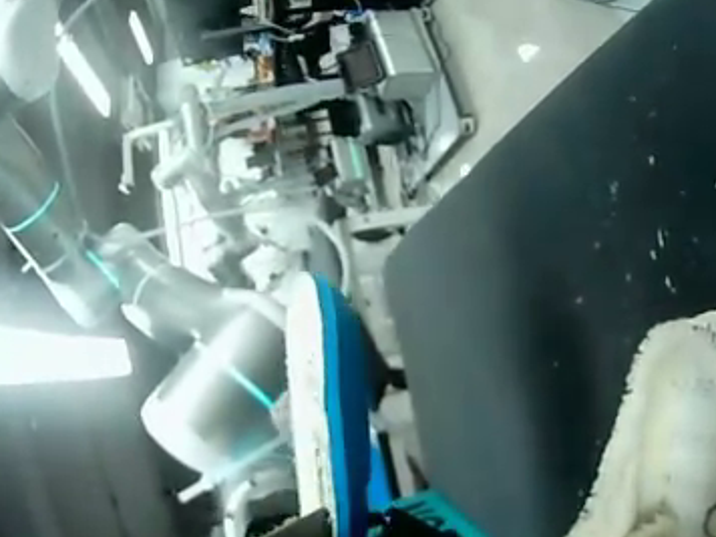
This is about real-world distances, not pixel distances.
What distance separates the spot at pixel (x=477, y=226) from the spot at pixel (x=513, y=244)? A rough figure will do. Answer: around 57 mm
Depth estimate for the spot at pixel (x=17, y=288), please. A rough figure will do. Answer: around 2542 mm
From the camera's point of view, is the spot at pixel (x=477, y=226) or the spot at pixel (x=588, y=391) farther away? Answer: the spot at pixel (x=477, y=226)
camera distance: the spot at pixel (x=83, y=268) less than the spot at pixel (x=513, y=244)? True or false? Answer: false
